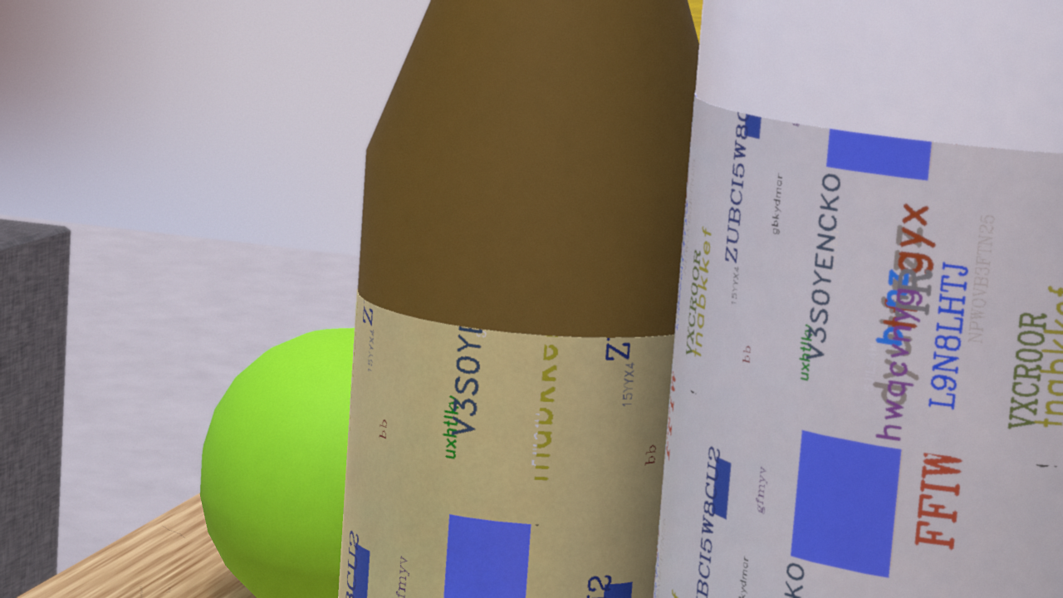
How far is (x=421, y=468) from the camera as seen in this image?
39.9 cm

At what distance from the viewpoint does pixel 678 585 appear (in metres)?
0.359

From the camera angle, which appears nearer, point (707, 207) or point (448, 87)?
point (707, 207)

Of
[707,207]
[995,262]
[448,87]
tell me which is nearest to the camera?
[995,262]

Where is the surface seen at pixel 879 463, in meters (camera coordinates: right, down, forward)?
(0.045, 0.021, 0.330)

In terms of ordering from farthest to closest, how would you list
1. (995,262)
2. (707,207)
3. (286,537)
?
(286,537) → (707,207) → (995,262)

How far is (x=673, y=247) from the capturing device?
1.296 ft

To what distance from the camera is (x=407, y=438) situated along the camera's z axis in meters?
0.400

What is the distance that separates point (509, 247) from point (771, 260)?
0.062m

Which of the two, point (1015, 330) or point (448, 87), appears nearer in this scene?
point (1015, 330)

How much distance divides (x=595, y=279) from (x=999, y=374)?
0.083 metres

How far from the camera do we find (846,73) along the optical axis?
1.072 feet

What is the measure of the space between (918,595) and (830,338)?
0.035 m

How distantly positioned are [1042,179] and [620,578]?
11.2 cm

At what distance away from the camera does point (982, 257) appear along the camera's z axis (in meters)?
0.322

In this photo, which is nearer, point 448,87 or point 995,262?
point 995,262

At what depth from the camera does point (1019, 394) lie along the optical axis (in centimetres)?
32.4

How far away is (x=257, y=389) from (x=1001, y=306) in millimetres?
303

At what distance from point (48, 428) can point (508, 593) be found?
1.971 m

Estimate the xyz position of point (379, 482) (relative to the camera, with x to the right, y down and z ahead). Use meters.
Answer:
(-0.024, 0.029, 0.406)

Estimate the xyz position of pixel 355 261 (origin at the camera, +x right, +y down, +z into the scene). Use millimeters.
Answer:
(-362, -78, 5256)

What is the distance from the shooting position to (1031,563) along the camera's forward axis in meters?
0.328

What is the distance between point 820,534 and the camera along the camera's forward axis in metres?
0.335
